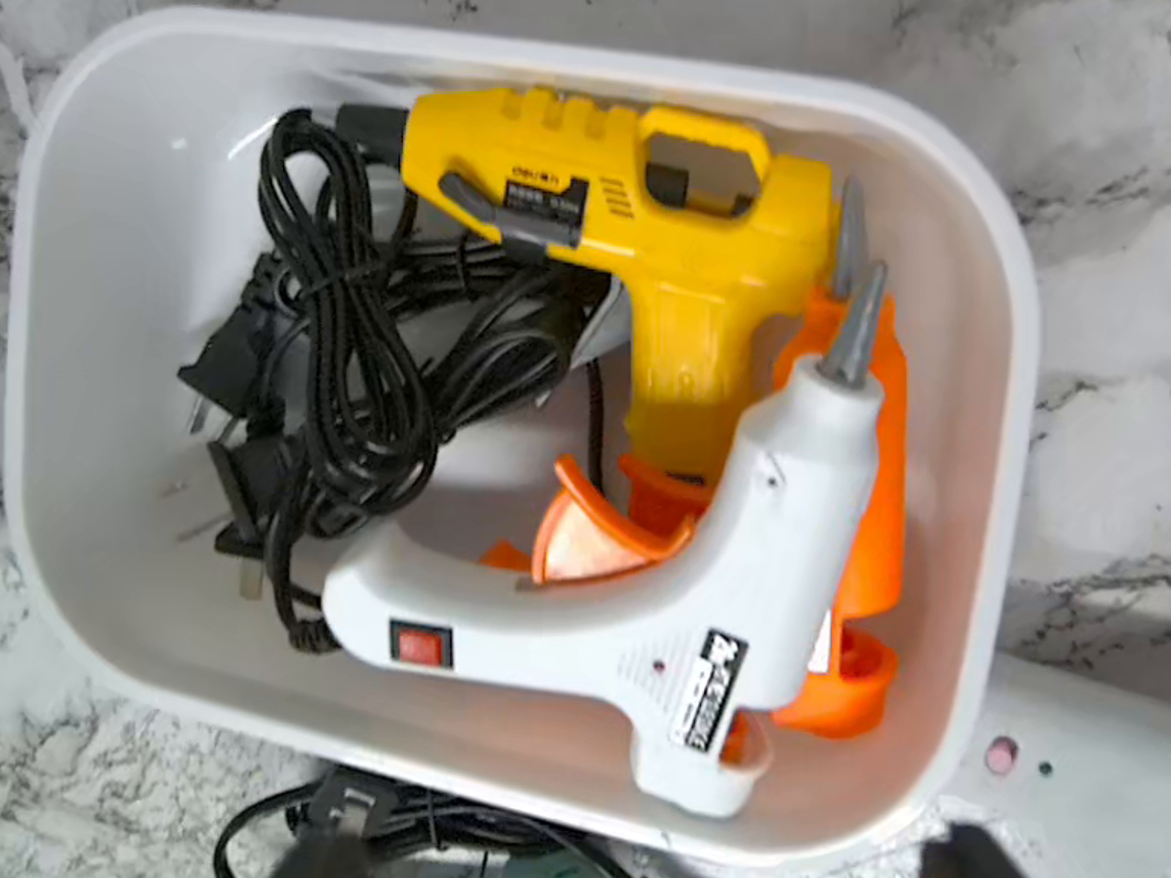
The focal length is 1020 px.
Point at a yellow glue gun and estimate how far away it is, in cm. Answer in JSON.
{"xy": [601, 181], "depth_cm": 24.0}
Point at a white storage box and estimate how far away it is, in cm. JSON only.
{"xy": [145, 149], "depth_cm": 28.1}
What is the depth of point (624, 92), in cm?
23.8
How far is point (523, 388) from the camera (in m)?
0.263
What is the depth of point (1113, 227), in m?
0.262
